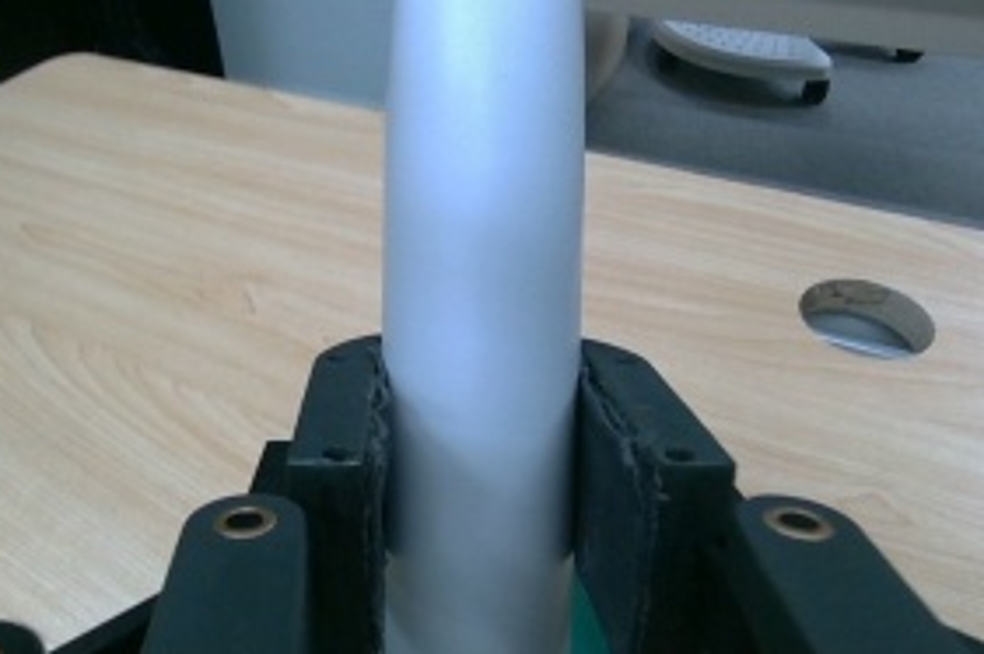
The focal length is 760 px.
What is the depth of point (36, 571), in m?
0.245
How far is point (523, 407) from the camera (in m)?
0.088
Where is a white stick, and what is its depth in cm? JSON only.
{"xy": [484, 180], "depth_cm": 8.5}
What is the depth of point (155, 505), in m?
0.261
